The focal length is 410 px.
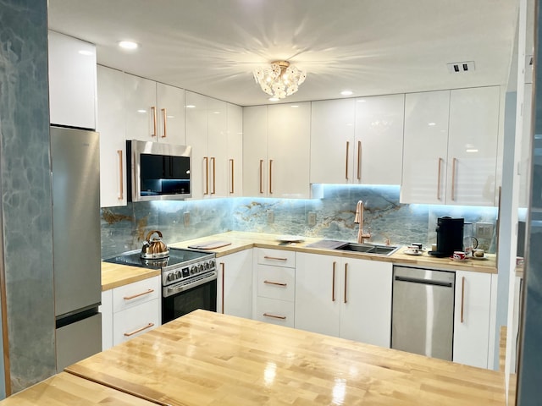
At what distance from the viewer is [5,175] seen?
118 centimetres

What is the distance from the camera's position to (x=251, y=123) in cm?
425

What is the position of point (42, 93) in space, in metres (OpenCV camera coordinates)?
(-0.72, -0.35, 1.28)

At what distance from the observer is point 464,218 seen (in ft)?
11.6

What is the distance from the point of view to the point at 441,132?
3.38m

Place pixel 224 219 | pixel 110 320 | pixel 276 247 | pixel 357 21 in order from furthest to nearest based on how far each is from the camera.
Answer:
pixel 224 219 → pixel 276 247 → pixel 110 320 → pixel 357 21

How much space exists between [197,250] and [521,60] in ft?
9.49

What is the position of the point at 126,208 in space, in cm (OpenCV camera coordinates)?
(-118, 5, 333)

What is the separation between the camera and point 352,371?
4.26 ft

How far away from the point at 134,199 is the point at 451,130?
2.57 meters

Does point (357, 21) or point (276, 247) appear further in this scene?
point (276, 247)

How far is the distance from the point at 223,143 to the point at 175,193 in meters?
0.92

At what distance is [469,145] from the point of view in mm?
3289

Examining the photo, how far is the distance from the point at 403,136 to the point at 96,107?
245 cm

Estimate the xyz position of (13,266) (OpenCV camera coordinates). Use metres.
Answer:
(-0.76, 0.19, 1.20)

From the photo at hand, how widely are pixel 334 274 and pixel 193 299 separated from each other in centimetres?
121

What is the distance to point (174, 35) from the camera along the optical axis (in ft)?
6.90

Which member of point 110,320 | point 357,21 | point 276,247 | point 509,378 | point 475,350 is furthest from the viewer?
point 276,247

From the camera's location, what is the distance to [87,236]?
2201mm

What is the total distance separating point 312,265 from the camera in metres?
3.62

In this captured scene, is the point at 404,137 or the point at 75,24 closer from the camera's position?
the point at 75,24

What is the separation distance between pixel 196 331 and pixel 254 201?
307 cm

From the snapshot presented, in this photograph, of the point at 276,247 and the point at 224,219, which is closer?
the point at 276,247
